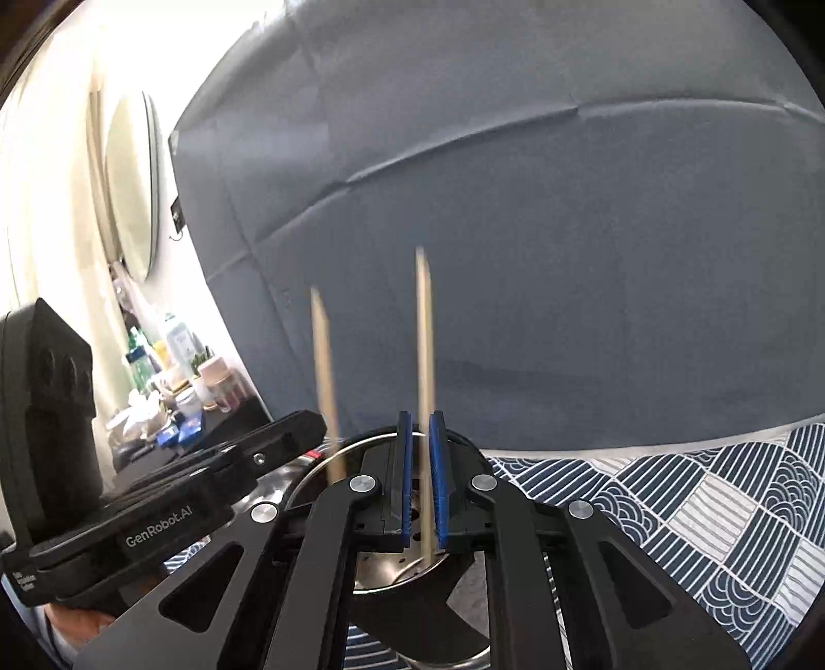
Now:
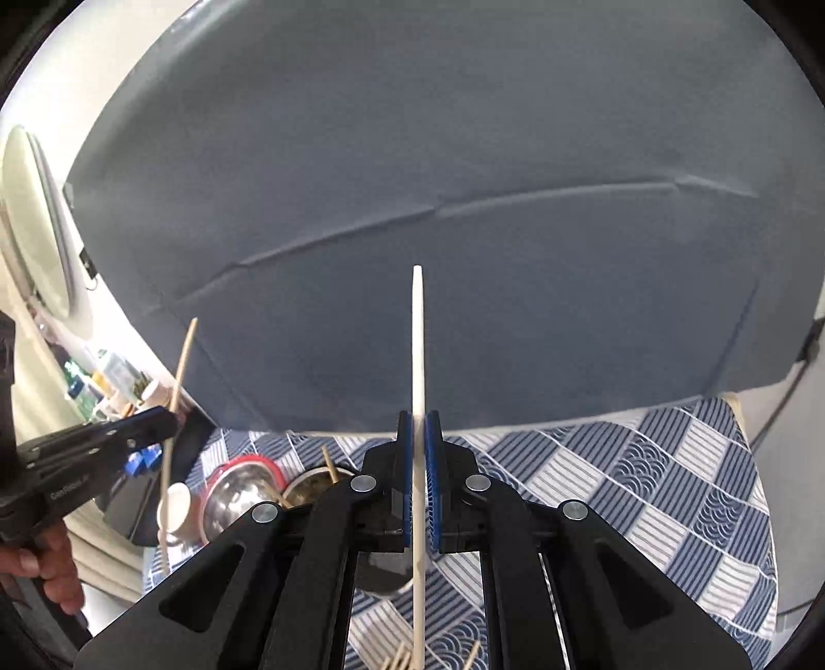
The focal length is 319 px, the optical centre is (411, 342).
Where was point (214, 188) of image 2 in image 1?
[331, 105]
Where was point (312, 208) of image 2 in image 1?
[439, 113]
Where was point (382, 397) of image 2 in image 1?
[492, 388]
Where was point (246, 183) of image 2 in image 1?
[367, 95]
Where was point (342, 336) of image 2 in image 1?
[455, 283]
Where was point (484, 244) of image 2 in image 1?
[632, 151]
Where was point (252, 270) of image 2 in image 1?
[357, 191]
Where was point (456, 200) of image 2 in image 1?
[595, 102]
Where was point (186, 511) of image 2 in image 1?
hidden
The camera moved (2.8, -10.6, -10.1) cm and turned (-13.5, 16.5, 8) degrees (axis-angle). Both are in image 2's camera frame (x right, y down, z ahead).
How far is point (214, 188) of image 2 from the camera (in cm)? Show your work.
Match in image 1: (331, 105)
Lens distortion: too large to triangulate
Estimated depth ≈ 24.5 cm
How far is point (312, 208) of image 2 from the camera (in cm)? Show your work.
Match in image 1: (439, 113)
Lens distortion: too large to triangulate
Estimated depth ≈ 25.1 cm
